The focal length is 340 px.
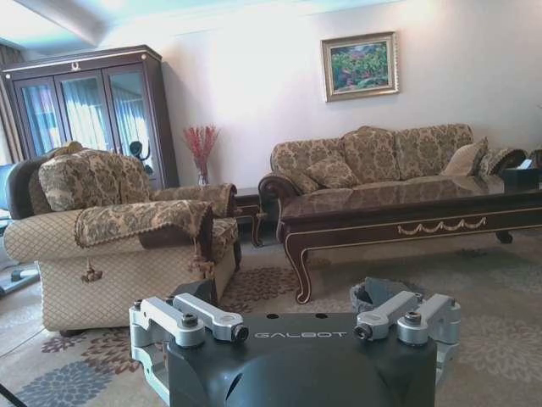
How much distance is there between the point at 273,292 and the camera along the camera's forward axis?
6.739ft

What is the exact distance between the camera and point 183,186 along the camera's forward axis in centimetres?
380.8

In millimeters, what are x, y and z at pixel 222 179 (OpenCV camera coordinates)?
(-575, -328, 3839)

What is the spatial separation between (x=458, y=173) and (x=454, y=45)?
1519 mm

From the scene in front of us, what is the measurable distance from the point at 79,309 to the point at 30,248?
0.38 m

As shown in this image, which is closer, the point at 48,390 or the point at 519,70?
the point at 48,390

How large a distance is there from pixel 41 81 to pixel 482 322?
4243mm

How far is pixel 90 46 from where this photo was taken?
3.67 meters

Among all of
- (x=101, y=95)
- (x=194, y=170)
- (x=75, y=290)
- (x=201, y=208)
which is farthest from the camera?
(x=194, y=170)

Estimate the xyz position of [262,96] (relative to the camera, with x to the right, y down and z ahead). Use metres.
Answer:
(-0.104, -1.237, 3.696)

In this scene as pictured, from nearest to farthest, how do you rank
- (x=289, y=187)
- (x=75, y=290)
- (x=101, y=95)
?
(x=75, y=290), (x=289, y=187), (x=101, y=95)

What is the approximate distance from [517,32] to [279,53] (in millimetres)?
2483

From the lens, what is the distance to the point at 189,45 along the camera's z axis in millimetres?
3658

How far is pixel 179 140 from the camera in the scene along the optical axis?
12.536 ft

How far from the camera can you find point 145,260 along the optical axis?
64.75 inches

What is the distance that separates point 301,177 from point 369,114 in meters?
1.24

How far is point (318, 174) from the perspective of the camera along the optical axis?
3243mm

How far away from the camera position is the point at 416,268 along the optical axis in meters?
2.17

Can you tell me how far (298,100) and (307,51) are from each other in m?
0.52

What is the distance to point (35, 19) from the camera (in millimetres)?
3010

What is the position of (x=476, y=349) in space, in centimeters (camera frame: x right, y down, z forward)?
(78.9, 54.8, 127.9)

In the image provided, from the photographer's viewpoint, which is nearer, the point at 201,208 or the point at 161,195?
the point at 201,208

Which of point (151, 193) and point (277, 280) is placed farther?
point (151, 193)
